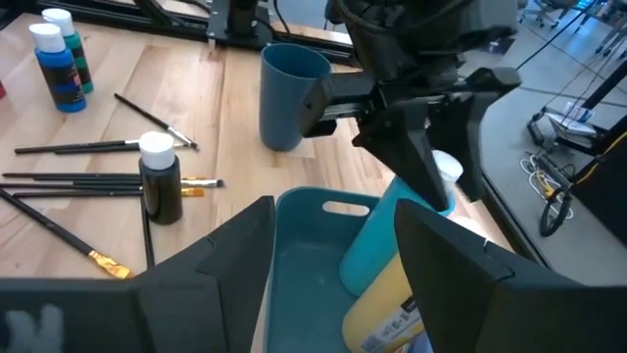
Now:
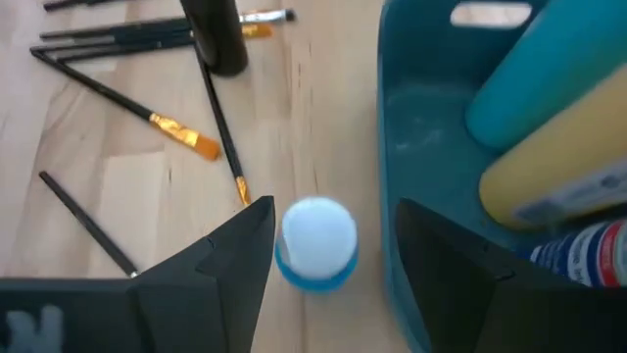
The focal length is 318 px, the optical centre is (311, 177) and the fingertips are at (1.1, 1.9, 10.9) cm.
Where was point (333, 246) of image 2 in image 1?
out of view
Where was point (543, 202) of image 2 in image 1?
[372, 337]
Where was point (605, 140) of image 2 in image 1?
[387, 299]
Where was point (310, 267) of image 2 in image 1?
out of view
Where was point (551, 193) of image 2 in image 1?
[374, 331]
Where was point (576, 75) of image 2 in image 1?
[385, 255]
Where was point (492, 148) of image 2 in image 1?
[353, 294]
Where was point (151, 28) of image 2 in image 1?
[107, 180]
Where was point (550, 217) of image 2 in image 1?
[377, 349]
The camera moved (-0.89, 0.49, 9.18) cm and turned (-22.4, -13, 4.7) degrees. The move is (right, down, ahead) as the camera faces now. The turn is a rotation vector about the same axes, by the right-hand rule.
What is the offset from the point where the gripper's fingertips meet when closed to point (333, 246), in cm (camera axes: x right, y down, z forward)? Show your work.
Match in image 1: out of view, so can't triangulate
Depth ≈ 10.4 cm
Right of the camera = (x - centre x) · depth / focal length = (333 - 311) · 10.4 / 318 = 0.7 cm
Down from the camera = (y - centre y) · depth / focal length = (246 - 177) · 10.4 / 318 = 2.3 cm
From the fingertips = (right, down, depth) - fingertips = (0.7, 2.3, 10.4) - (1.1, 1.9, 10.9) = (-0.4, 0.4, -0.5) cm
If I closed now, would that point be between the fingertips? yes
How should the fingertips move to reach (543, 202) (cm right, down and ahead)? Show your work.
Match in image 1: (372, 337)
Lens distortion: small
Corrected for the turn = (372, 337) rotated by (22.4, 13, -4.7) degrees = (449, 199)
Shift in x = 449 - 543 = -94 px
Pixels from centre = 449 - 311 = 138 px
Depth = (focal length · move right - pixels from centre · move ahead) / shift = (318 · (-0.89) - 138 · 9.18) / (-94) = (-283.02 - 1266.84) / (-94) = -1549.86 / (-94) = 16.5 cm
Right of the camera ≈ 12.2 cm
Down from the camera ≈ 1.3 cm
From the fingertips = (right, down, depth) - fingertips = (12.2, 1.3, 16.5) - (1.1, 1.9, 10.9) = (11.1, -0.6, 5.6) cm
If I closed now, would that point be between the fingertips? no
